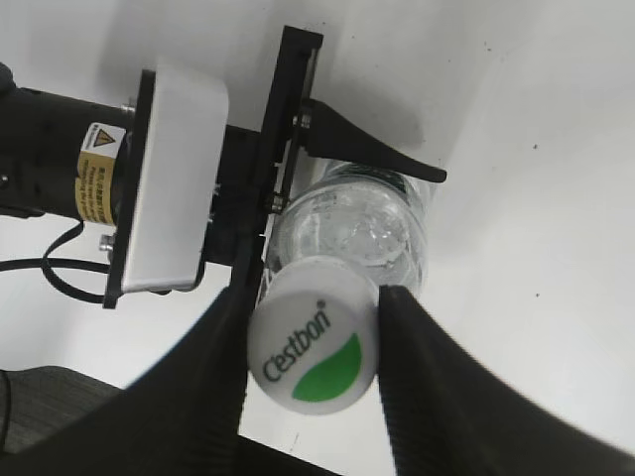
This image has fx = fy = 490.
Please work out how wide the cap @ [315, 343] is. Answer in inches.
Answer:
Just about 1 inch.
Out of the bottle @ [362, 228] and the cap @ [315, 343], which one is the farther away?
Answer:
The bottle is the more distant one.
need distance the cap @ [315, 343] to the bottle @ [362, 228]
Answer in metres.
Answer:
They're about 0.06 metres apart.
